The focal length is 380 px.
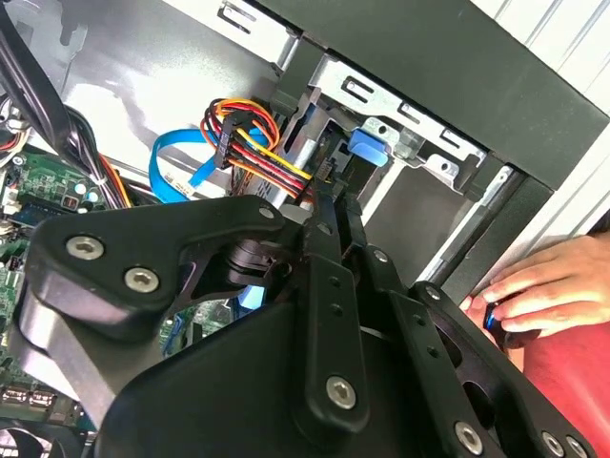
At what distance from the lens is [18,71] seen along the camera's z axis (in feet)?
0.491

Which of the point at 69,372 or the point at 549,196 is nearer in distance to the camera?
the point at 69,372

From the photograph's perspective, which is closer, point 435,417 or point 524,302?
point 435,417

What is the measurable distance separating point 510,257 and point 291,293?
40.8 cm

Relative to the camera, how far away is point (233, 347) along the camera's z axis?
7.3 centimetres

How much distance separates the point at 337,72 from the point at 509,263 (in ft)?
1.277

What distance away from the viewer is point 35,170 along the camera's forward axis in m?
0.273

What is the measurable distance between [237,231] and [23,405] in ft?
1.238

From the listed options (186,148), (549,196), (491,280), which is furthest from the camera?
(491,280)

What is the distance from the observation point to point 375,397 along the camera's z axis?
7.7 cm

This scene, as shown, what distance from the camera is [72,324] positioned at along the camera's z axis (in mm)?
68

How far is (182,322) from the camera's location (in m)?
0.350

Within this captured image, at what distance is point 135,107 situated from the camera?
0.919 feet

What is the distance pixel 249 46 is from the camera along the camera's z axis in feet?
0.403

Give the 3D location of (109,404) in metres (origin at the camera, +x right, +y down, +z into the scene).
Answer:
(-0.032, 0.029, 0.061)

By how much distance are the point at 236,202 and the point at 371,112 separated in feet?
0.212

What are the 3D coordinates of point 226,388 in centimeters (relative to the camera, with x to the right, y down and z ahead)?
(-1.3, 2.8, 6.5)

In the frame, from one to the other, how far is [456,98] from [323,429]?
0.124 metres

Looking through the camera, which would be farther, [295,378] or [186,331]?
[186,331]

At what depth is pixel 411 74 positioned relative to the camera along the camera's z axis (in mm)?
132

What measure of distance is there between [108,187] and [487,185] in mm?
212

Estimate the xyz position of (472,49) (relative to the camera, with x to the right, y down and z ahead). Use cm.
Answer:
(5.9, -6.2, 13.1)

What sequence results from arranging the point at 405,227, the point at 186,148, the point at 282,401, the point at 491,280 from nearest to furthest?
the point at 282,401
the point at 405,227
the point at 186,148
the point at 491,280
